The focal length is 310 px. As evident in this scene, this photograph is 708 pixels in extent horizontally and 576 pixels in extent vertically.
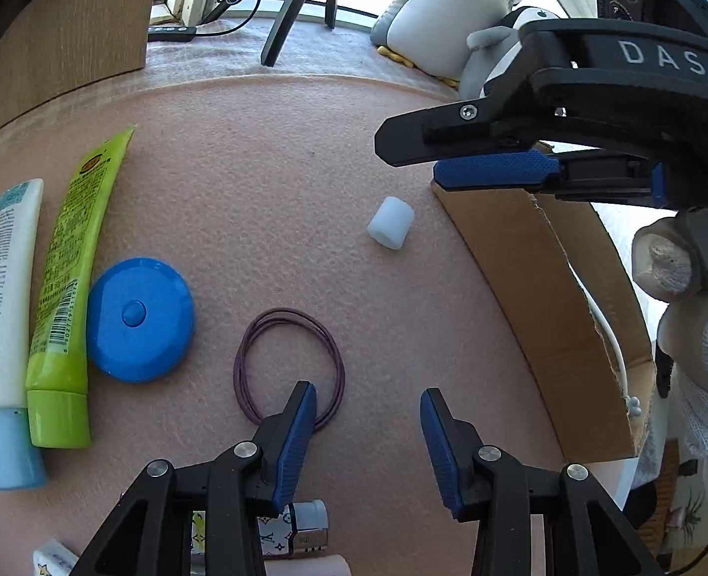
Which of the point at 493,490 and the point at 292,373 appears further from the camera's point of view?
the point at 292,373

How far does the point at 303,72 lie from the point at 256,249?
0.210m

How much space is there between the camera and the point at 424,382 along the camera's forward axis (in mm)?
152

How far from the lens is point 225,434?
0.106m

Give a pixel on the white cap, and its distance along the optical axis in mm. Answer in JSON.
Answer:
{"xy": [391, 222], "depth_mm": 176}

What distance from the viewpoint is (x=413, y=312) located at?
16.9 centimetres

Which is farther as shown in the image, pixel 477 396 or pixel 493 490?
pixel 477 396

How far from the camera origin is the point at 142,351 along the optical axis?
9.5 centimetres

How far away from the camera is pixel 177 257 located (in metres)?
0.128

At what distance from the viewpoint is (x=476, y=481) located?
6.4 centimetres

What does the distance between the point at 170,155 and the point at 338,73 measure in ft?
0.673

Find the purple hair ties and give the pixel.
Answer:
(288,366)

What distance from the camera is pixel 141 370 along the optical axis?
0.092m

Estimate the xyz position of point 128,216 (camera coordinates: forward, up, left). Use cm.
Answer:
(12.3, 3.9, 11.5)

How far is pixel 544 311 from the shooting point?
0.175 meters

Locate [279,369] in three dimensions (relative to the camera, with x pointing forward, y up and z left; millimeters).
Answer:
(127, -35, 32)

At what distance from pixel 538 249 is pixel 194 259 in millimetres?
193

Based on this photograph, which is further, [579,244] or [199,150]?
[579,244]

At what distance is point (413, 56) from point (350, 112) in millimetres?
233
